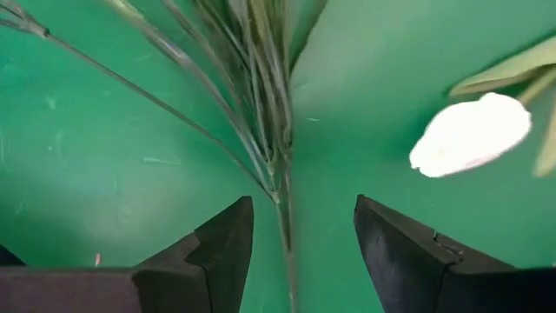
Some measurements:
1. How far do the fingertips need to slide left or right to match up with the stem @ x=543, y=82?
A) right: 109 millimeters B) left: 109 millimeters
A) right: 109 millimeters
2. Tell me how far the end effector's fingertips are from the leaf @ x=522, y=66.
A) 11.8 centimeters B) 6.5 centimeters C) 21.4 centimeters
A) 11.8 centimeters
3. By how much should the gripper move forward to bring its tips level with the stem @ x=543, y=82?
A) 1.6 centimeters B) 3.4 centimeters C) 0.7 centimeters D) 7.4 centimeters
B) 3.4 centimeters
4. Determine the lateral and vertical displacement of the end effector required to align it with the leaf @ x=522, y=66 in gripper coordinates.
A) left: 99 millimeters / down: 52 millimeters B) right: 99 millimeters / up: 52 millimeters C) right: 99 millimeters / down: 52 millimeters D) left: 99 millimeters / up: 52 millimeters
B) right: 99 millimeters / up: 52 millimeters
